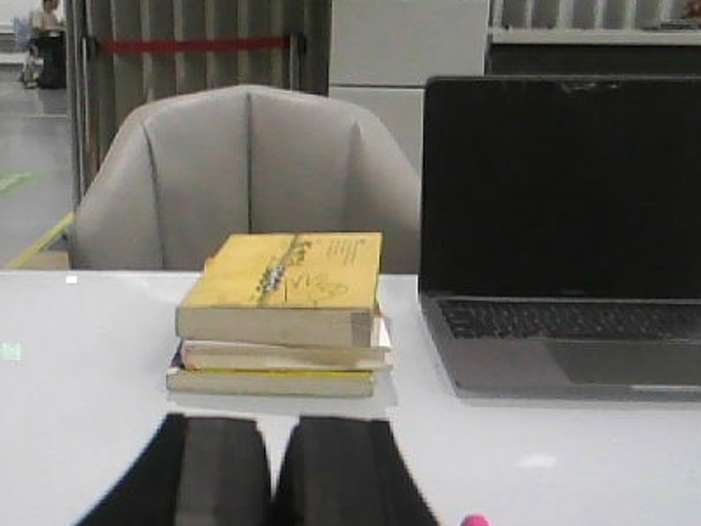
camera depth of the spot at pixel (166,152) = 45 inches
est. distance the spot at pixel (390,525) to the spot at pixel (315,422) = 1 inch
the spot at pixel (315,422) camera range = 4 inches
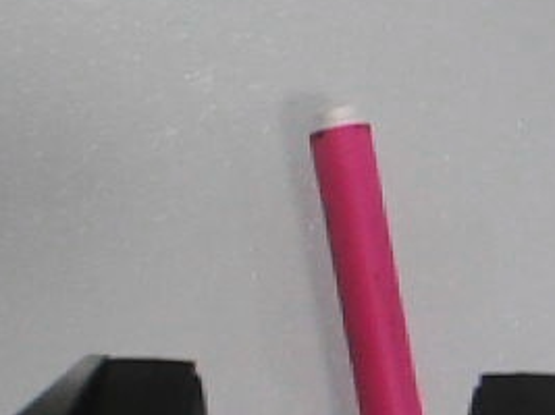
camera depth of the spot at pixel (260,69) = 11 inches
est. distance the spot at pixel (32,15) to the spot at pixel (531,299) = 6 inches
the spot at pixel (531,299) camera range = 10 inches
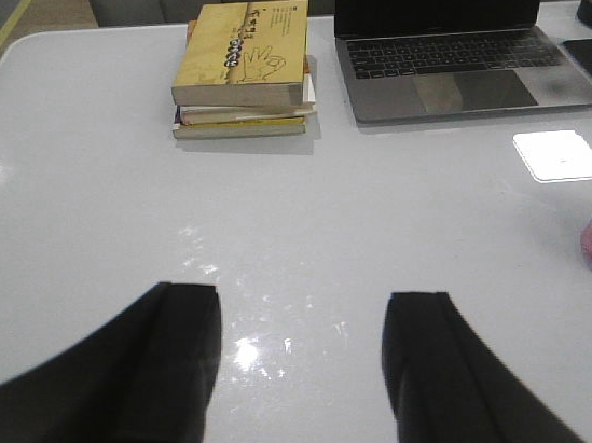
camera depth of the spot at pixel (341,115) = 25 inches
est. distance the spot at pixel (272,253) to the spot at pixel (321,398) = 6 inches
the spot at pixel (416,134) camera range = 24 inches
